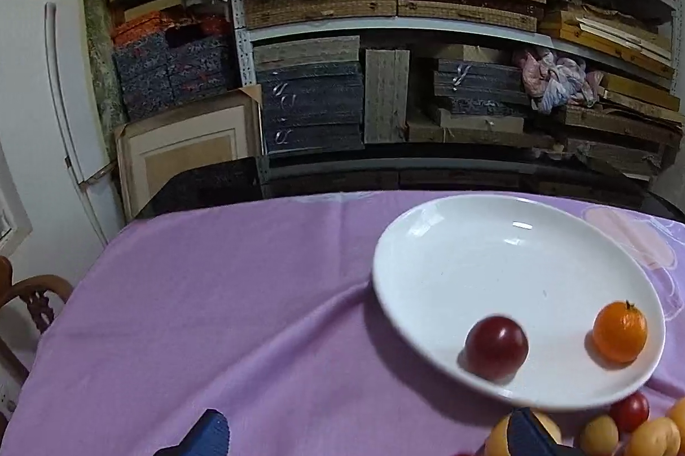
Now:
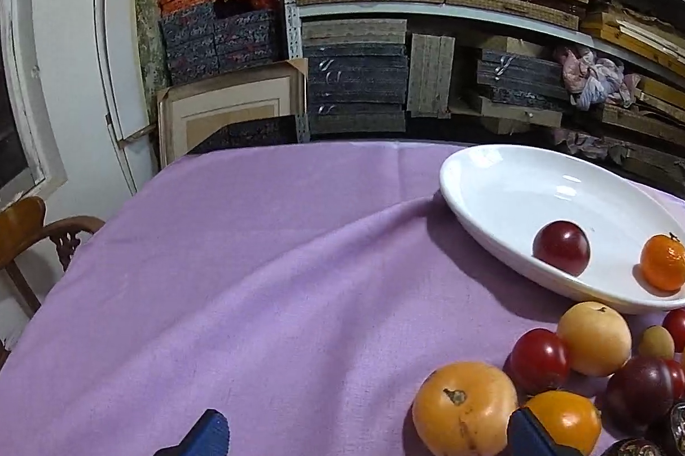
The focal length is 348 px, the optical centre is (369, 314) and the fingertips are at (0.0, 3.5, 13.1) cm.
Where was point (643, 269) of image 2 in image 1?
[595, 341]
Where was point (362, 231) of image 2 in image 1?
[295, 338]
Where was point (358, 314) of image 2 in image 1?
[291, 437]
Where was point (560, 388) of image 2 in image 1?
out of view
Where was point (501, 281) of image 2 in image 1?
[435, 384]
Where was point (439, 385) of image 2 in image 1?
out of view
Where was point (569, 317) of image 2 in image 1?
[495, 437]
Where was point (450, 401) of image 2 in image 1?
out of view
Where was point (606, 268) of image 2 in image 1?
[554, 341]
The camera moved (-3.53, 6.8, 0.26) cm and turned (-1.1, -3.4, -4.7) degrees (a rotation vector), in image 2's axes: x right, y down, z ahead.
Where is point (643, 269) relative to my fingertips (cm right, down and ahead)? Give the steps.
Same point in image 1: (595, 341)
Lens distortion: too large to triangulate
Depth by eye: about 21.4 cm
Right of the camera: about 22.0 cm
Down from the camera: about -3.6 cm
Offset = (right, down, depth) - fingertips = (22.0, -3.6, 21.4) - (0.0, 3.5, 13.1) = (22.0, -7.1, 8.3) cm
Between the fingers? no
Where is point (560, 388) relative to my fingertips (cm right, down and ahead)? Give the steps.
Same point in image 1: out of view, so can't triangulate
Depth by eye: about 15.3 cm
Right of the camera: about 9.5 cm
Down from the camera: about 3.7 cm
Offset = (right, down, depth) - fingertips = (9.5, 3.7, 15.3) - (0.0, 3.5, 13.1) = (9.5, 0.2, 2.2) cm
Between the fingers? no
